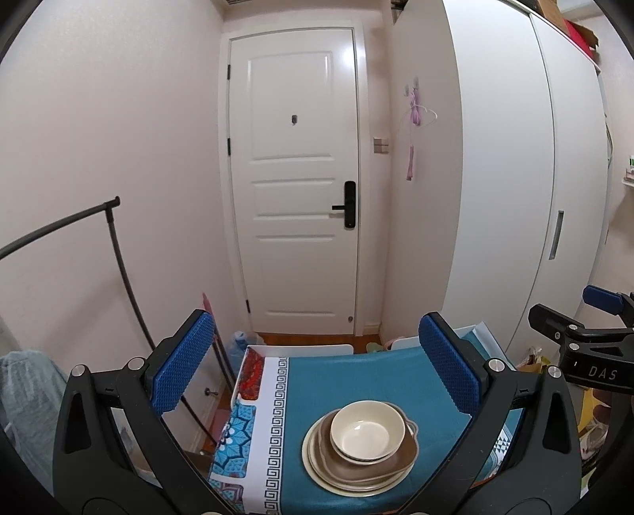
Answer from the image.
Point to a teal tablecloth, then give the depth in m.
(349,380), 0.54m
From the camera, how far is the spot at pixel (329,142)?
~1.26m.
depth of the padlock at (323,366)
This photo doesn't show any padlock.
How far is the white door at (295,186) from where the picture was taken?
~1.38m.
